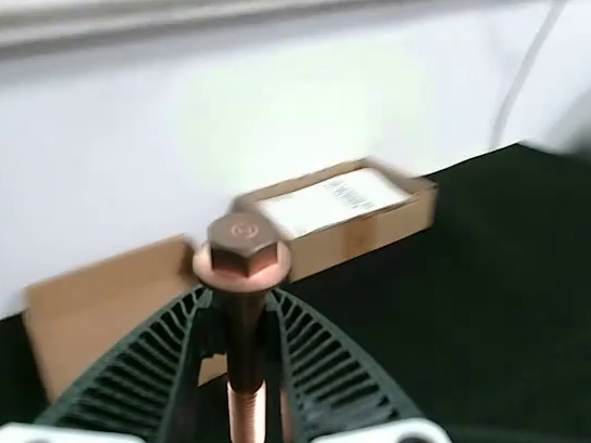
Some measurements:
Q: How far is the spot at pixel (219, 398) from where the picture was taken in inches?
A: 14
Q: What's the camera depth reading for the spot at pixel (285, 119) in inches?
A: 21
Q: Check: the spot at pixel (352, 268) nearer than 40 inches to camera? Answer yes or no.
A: yes
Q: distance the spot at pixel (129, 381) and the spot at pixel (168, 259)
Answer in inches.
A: 16
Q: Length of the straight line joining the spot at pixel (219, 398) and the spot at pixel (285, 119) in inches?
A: 12
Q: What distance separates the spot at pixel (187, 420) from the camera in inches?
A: 4
